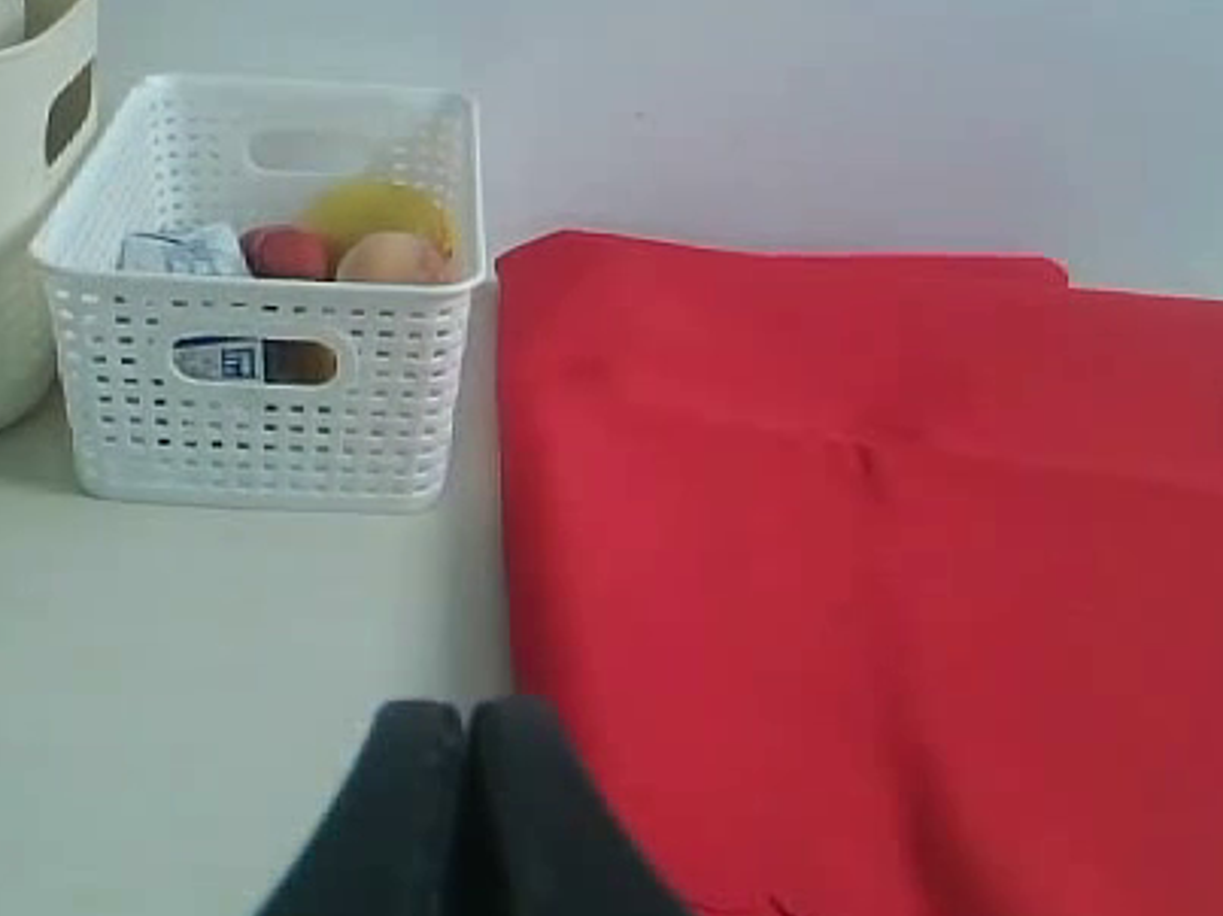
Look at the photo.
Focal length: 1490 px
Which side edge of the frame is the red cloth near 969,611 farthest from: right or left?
left
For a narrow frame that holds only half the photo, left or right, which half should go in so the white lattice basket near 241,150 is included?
left
